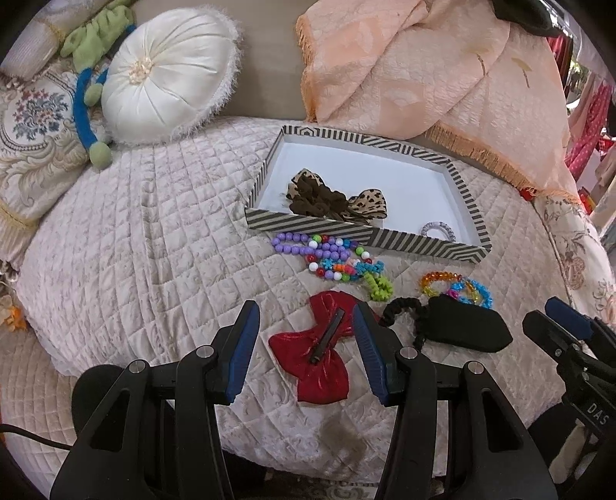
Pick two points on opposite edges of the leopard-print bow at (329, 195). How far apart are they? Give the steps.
Actual size ≈ 13.1 cm
Opposite edges: (287, 189), (386, 204)
Apparent size = √((386 - 287)² + (204 - 189)²) = 100 px
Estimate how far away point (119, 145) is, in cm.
40.7
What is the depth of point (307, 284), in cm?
24.6
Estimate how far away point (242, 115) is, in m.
0.542
